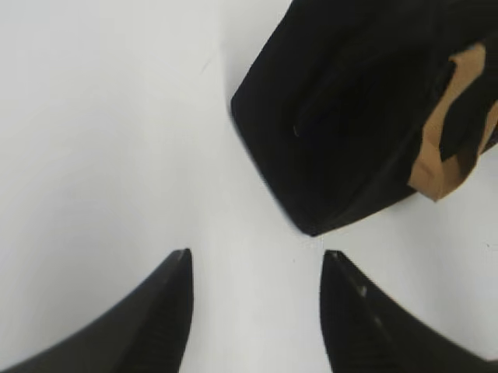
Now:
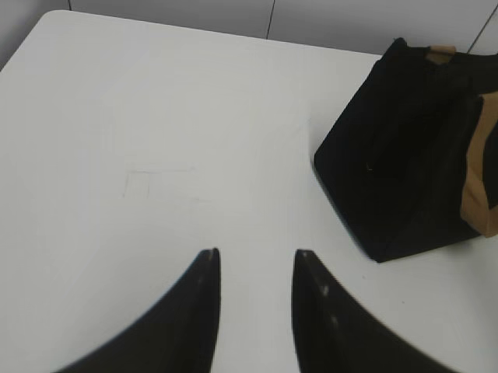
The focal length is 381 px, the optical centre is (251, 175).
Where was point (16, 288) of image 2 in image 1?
out of view
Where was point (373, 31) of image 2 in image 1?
out of view
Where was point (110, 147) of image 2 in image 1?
out of view
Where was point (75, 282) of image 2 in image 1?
out of view
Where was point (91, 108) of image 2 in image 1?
out of view
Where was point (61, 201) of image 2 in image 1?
out of view
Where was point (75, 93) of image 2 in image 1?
out of view
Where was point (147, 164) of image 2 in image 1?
out of view
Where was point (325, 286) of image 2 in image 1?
on the gripper
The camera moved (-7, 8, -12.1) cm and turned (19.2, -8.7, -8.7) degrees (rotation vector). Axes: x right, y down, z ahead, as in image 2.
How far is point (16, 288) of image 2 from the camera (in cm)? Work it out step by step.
Match in image 1: out of view, so can't triangulate
Estimated depth ≈ 31.3 cm
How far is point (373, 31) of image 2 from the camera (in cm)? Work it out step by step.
Match in image 1: out of view, so can't triangulate
Estimated depth ≈ 71.6 cm
